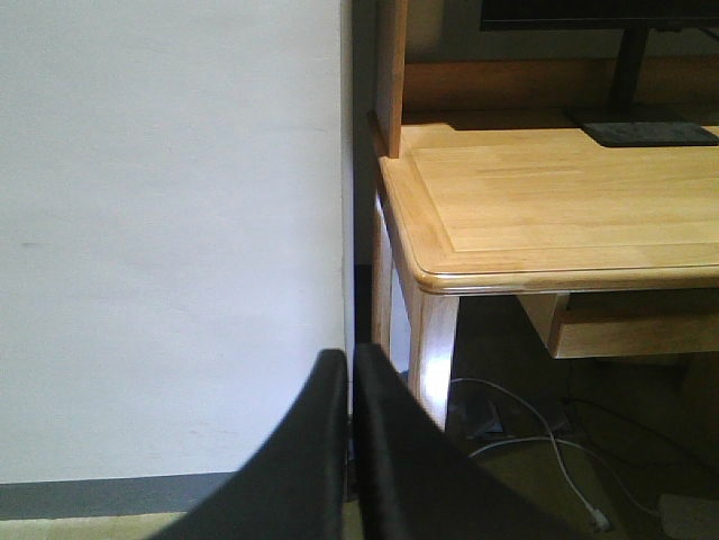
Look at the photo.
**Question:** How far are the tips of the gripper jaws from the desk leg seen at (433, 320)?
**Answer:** 44.8 centimeters away.

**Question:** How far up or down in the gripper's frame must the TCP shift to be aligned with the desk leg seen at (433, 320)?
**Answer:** Go 20.1 centimeters down.

